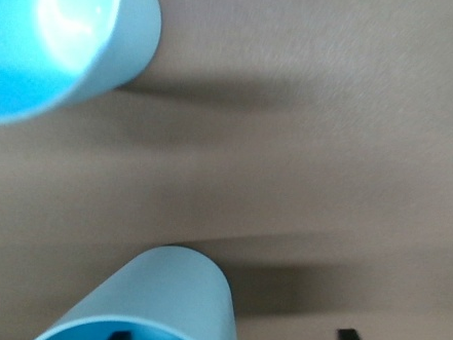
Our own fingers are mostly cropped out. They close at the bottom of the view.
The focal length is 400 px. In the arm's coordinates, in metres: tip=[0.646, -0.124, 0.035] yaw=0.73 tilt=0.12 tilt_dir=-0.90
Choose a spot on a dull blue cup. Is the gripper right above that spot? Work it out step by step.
Dull blue cup: pixel (170, 296)
Going straight down, the gripper lands at: (236, 339)
Gap right in the image ≈ -0.021 m
Gap up in the image ≈ 0.031 m
Image right, in the arm's axes = (cos(yaw), sin(yaw)) = (cos(0.73), sin(0.73)) = (0.745, 0.667)
Image up, in the arm's axes = (-sin(yaw), cos(yaw)) = (-0.667, 0.745)
Move = gap right × image right + gap up × image up = -0.021 × (0.745, 0.667) + 0.031 × (-0.667, 0.745) = (-0.036, 0.009) m
Target = tip + move = (0.646, -0.124) + (-0.036, 0.009) = (0.610, -0.115) m
Distance to move = √((-0.036)² + 0.009²) = 0.037 m
Lined up (within 0.02 m)? 0.037 ≥ 0.02, so no
